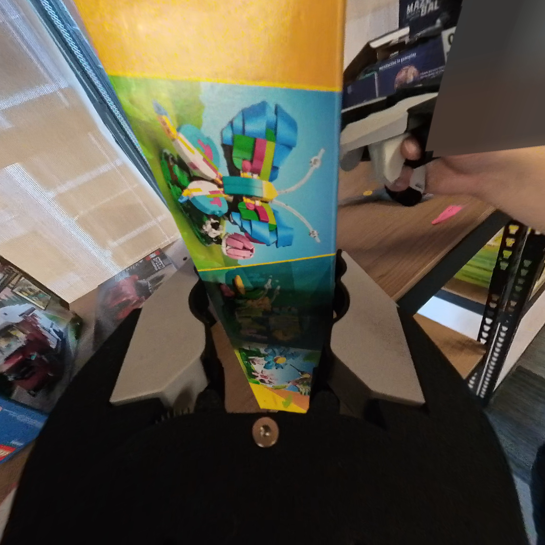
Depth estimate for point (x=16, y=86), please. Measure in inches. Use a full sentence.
In camera coordinates, point (x=16, y=86) has a depth of 17.4 inches.
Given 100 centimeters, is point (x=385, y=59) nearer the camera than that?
Yes
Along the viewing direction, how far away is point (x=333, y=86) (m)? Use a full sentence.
The estimated depth of point (x=333, y=86) from the camera is 0.058 meters.
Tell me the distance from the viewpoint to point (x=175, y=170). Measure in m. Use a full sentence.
Seen from the camera, point (x=175, y=170) lies at a depth of 0.072 meters.
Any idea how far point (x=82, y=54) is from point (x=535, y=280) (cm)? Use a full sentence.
The Euclidean distance from point (x=82, y=54) to point (x=535, y=280) measures 118.7 centimeters.
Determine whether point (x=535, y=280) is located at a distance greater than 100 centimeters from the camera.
No
